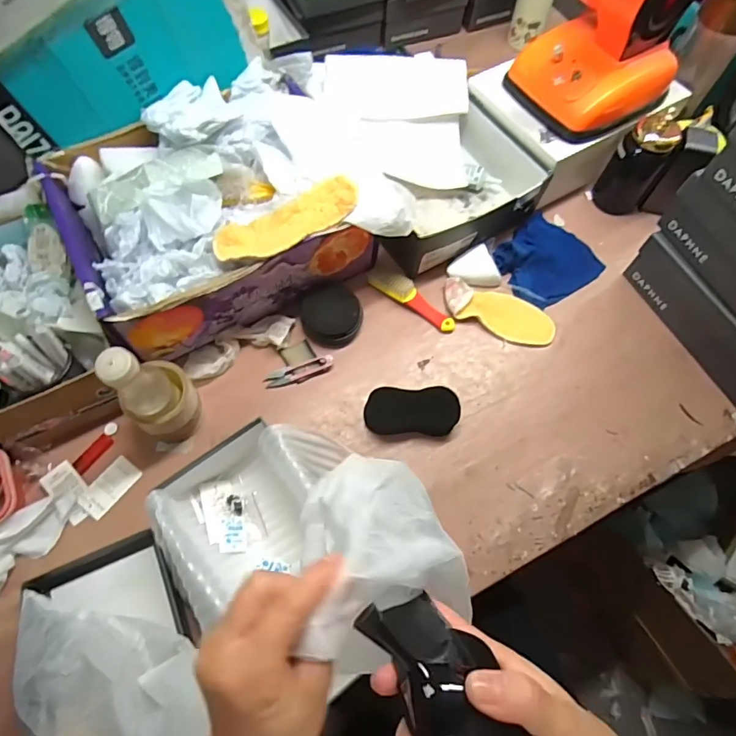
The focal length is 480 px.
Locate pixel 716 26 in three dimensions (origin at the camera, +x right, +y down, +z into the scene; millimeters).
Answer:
(527, -518, 781)

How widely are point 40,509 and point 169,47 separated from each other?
0.644 metres

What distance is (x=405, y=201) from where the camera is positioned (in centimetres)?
66.3

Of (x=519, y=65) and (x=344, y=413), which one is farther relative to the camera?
(x=519, y=65)

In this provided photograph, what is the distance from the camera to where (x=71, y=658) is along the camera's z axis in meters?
0.464

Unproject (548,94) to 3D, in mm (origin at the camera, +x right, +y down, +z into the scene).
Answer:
(274, -417, 767)

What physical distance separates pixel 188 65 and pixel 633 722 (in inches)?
62.77

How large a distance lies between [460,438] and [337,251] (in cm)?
32.2

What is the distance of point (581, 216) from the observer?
0.861m

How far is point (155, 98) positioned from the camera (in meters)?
0.698

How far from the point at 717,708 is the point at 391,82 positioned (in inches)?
60.04

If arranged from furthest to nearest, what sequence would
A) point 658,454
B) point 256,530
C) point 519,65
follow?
point 519,65 > point 658,454 > point 256,530

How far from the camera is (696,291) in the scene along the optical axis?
27.68 inches

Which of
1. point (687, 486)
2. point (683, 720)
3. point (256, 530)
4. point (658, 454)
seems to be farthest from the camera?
point (683, 720)

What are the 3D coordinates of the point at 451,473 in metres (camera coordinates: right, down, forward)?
(0.113, 0.147, 0.656)

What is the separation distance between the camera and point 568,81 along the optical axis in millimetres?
751

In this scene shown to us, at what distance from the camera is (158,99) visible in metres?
0.698

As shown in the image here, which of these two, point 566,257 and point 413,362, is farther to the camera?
point 566,257

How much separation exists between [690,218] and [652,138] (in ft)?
0.540

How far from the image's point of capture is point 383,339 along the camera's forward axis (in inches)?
28.67

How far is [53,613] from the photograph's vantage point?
49.8cm

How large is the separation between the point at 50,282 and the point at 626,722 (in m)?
1.481

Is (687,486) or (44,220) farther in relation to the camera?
(687,486)
